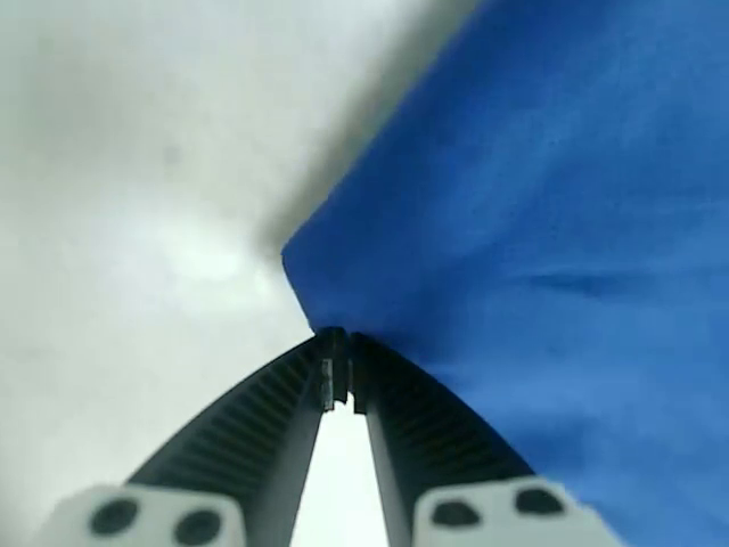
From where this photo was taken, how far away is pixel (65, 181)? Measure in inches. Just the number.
5.0

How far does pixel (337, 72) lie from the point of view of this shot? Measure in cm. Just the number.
10.9

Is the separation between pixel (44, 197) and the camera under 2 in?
no

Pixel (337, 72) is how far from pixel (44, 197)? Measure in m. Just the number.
0.080

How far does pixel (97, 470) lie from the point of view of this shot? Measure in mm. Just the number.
180

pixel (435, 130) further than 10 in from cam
no

